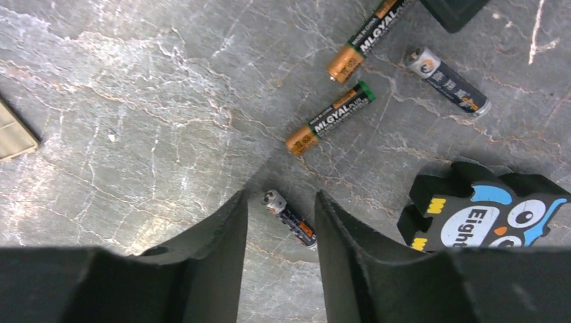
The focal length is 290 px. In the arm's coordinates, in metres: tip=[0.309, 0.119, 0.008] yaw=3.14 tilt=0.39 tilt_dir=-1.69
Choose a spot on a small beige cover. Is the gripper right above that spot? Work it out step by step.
Small beige cover: pixel (18, 141)
Where the gripper would land: (280, 195)
Error right in the image ≈ -0.120 m
Error up in the image ≈ 0.032 m
Image right, in the arm's axes = (cos(yaw), sin(yaw)) = (cos(3.14), sin(3.14)) = (-1.000, 0.002)
Image up, in the arm's axes = (-sin(yaw), cos(yaw)) = (-0.002, -1.000)
Move = error right · image right + error up · image up = -0.120 · (-1.000, 0.002) + 0.032 · (-0.002, -1.000) = (0.120, -0.032) m
Goal = tip + move = (0.309, 0.119) + (0.120, -0.032) = (0.429, 0.087) m
Distance to move = √(0.120² + (-0.032)²) = 0.124 m
Lined up (within 0.02 m)? 0.124 ≥ 0.02, so no
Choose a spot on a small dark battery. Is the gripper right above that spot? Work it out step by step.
Small dark battery: pixel (441, 77)
Where the gripper would land: (280, 195)
Error right in the image ≈ 0.064 m
Error up in the image ≈ 0.061 m
Image right, in the arm's axes = (cos(yaw), sin(yaw)) = (cos(3.14), sin(3.14)) = (-1.000, 0.002)
Image up, in the arm's axes = (-sin(yaw), cos(yaw)) = (-0.002, -1.000)
Move = error right · image right + error up · image up = 0.064 · (-1.000, 0.002) + 0.061 · (-0.002, -1.000) = (-0.064, -0.061) m
Goal = tip + move = (0.309, 0.119) + (-0.064, -0.061) = (0.245, 0.058) m
Distance to move = √((-0.064)² + (-0.061)²) = 0.088 m
Lined up (within 0.02 m)? 0.088 ≥ 0.02, so no
